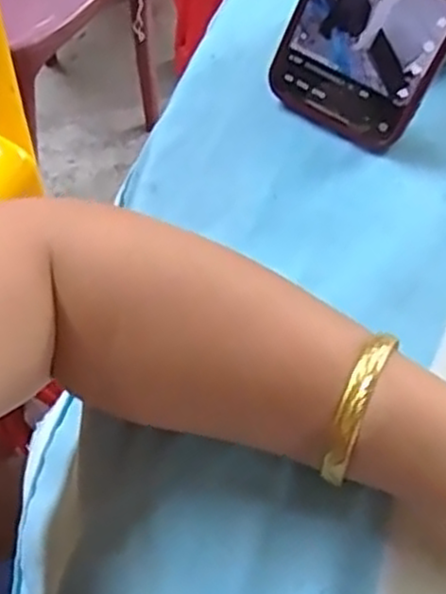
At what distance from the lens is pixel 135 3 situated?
4.073 feet

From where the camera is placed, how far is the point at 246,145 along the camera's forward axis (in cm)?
38.7

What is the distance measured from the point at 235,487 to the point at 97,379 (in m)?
0.067

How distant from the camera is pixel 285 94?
0.399 meters

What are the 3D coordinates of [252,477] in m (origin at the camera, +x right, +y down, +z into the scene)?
(0.011, 0.070, 0.290)

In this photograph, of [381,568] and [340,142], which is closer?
[381,568]

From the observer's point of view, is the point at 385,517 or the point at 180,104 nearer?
the point at 385,517

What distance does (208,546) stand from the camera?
27.7cm

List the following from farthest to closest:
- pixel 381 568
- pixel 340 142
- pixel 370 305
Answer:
pixel 340 142, pixel 370 305, pixel 381 568

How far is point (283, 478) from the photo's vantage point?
291mm

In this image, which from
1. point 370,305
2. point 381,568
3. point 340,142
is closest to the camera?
point 381,568

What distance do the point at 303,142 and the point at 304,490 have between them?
18.5cm

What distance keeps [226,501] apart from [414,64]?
0.734 ft

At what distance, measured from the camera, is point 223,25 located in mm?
439

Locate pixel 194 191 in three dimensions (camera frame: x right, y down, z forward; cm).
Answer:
(-1.5, -5.3, 37.3)

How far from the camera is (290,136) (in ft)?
1.292

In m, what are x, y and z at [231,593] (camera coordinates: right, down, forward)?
(0.003, 0.107, 0.271)

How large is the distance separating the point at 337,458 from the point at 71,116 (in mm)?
1535

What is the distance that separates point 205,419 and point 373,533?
0.247ft

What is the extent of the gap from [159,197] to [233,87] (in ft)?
0.273

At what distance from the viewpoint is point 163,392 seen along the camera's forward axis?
0.906 ft

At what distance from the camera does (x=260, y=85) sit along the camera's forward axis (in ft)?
1.336

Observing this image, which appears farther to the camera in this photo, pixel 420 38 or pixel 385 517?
pixel 420 38
